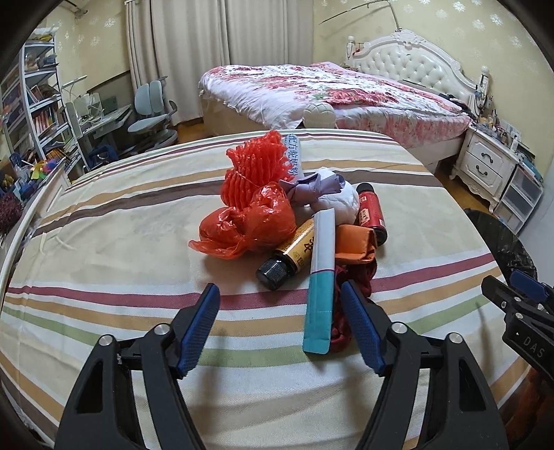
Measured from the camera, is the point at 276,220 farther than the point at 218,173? no
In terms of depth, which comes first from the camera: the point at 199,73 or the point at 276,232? the point at 276,232
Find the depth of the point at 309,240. 152 millimetres
